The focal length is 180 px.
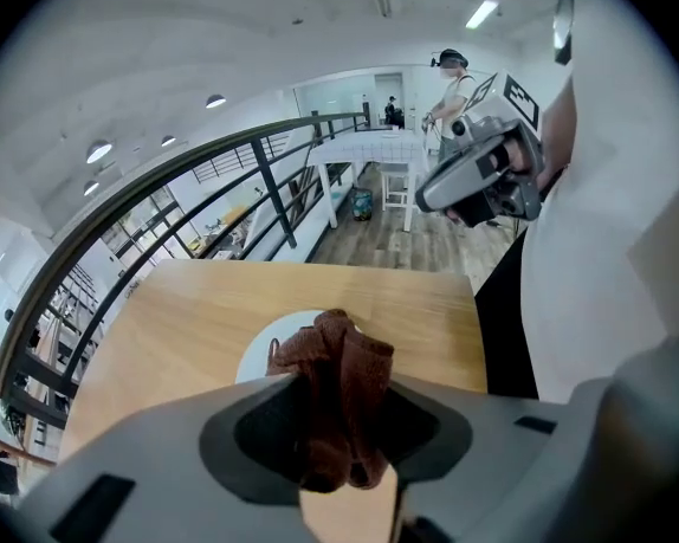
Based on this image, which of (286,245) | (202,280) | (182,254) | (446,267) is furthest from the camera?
(182,254)

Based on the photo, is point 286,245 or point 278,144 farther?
point 278,144

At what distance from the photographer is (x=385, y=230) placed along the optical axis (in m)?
1.642

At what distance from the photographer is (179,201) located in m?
5.260

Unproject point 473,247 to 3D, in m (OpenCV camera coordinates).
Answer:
(1.152, -0.216, 1.340)

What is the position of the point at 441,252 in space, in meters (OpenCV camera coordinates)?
(0.828, -0.160, 1.344)

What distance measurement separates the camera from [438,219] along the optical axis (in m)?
1.680

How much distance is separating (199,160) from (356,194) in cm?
140.2

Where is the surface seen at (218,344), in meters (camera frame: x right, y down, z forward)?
(-0.170, 0.101, 0.207)

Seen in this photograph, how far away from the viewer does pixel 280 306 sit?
239 mm

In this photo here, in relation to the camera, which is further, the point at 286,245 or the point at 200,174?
the point at 200,174

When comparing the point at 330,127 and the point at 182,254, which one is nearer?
the point at 330,127

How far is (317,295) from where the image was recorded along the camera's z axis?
24.5 cm

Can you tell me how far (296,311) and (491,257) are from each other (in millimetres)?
1675

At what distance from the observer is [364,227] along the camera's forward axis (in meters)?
1.705

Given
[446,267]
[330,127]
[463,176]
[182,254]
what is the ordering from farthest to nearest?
[182,254], [330,127], [446,267], [463,176]

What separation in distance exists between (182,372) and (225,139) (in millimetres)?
924

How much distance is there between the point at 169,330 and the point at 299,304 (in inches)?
10.12

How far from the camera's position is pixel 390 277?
24.7 centimetres

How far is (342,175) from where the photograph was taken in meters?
2.571

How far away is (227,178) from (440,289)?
7911mm

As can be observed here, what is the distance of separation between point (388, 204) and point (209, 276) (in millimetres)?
1939

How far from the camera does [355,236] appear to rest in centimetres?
162.9
